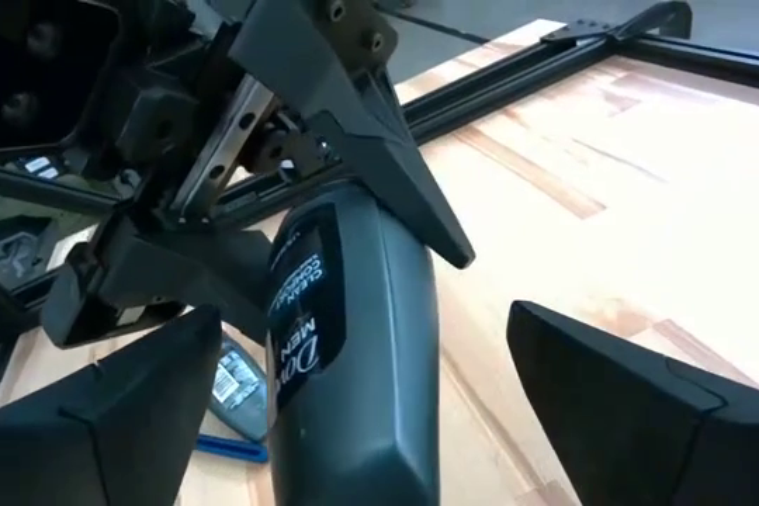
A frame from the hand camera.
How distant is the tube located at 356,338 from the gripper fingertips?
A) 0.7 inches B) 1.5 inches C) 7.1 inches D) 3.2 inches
B

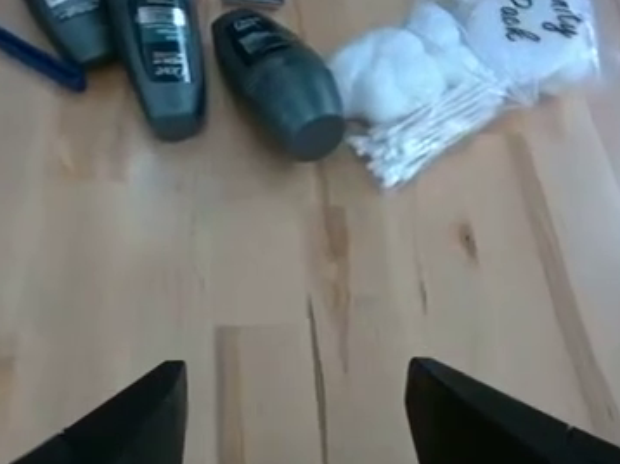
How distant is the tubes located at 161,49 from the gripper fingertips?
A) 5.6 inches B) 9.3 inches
B

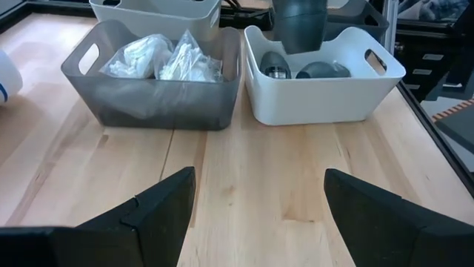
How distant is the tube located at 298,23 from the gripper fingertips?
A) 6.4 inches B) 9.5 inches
A

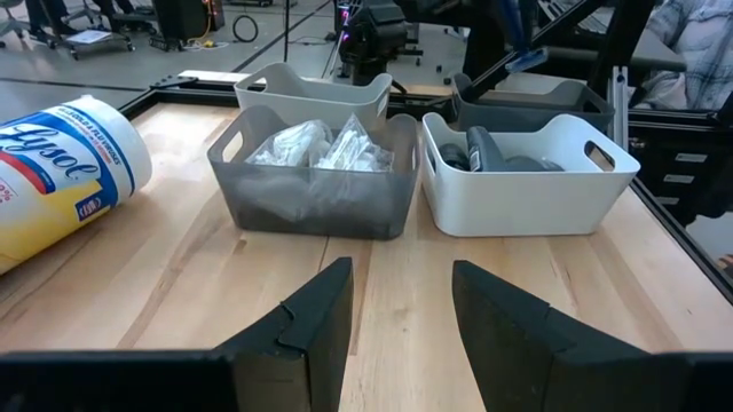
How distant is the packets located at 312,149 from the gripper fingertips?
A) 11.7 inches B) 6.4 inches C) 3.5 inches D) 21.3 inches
A

